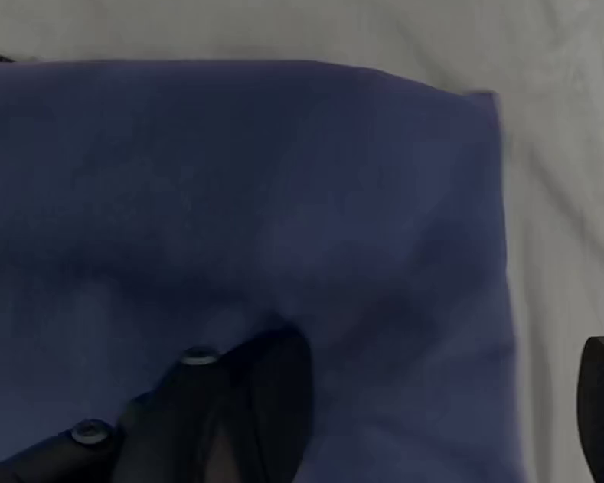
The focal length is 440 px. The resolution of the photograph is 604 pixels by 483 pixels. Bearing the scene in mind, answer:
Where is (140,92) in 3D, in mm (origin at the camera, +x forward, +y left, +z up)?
(135, 55, 45)

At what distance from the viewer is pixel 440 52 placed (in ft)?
0.493

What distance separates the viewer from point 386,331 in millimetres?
146

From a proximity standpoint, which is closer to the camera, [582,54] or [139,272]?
[139,272]

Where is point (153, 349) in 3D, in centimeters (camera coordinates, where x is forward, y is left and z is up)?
(13.5, 4.8, -3.5)

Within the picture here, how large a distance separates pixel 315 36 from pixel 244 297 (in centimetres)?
9.2

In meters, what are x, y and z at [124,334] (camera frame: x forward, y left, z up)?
(0.135, 0.057, -0.031)

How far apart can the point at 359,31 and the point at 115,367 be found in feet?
0.466

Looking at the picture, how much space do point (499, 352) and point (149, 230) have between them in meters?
0.126

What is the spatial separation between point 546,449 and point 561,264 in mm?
77

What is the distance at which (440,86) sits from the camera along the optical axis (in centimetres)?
14.9

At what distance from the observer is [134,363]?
134 mm

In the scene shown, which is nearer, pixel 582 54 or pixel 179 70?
pixel 179 70

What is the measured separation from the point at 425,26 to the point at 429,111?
39 mm

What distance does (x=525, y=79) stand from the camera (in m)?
0.154

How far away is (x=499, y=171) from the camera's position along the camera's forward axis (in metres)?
0.145

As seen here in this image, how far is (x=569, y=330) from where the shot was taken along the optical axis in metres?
0.149

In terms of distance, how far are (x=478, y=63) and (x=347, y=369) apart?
0.126 metres

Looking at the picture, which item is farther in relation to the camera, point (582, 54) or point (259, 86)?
point (582, 54)

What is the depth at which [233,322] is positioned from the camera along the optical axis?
0.140m

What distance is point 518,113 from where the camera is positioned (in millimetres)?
152
